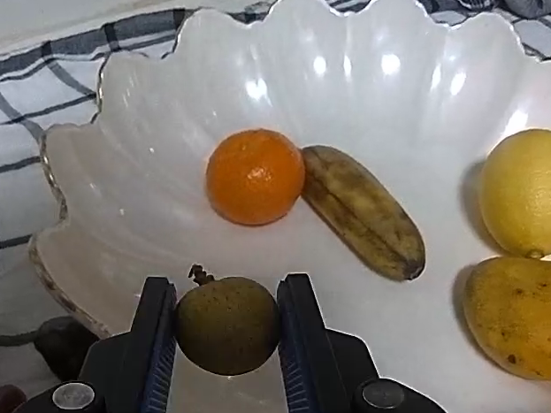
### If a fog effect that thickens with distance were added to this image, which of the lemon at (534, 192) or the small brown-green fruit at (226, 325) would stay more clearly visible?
the small brown-green fruit

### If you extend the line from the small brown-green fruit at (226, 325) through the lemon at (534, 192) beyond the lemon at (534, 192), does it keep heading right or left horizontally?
right

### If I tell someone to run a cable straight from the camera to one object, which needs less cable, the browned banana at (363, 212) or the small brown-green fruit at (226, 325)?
the small brown-green fruit

